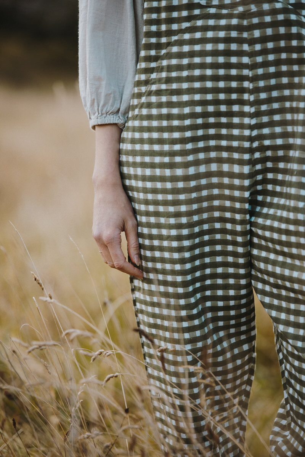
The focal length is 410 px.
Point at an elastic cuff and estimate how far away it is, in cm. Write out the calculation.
Pixel: (107, 121)
Opposite edges: (89, 121), (126, 121)
Span in pixels = 126 - 89 = 37 px
Actual span ≈ 8.0 cm
Depth = focal length * actual span / span in pixels = 410 * 8.0 / 37 = 88.6 cm
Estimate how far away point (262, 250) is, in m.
0.811
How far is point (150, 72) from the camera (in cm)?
82.5
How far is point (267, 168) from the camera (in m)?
0.782
